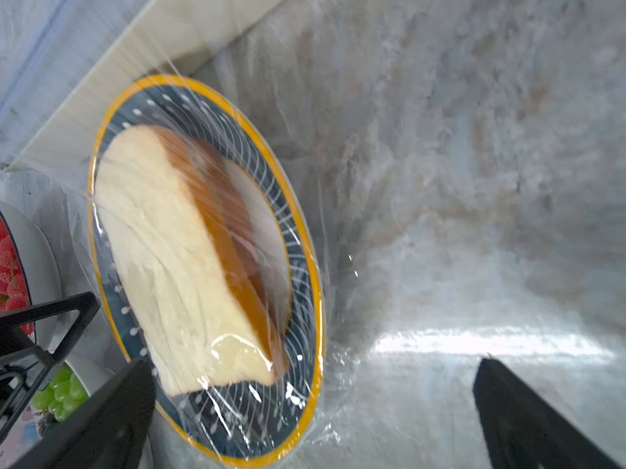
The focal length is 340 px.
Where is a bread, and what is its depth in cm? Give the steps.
Position in the image: (212, 336)
Edge pixels: (139, 126), (225, 384)
Span in the image = √((225 - 139)² + (384 - 126)²) = 272 px
Physical span ≈ 13.8 cm
Depth = focal length · physical span / span in the image = 340 · 13.8 / 272 = 17.2 cm
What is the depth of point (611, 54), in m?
0.106
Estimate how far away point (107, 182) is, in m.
0.212
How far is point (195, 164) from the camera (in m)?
0.177
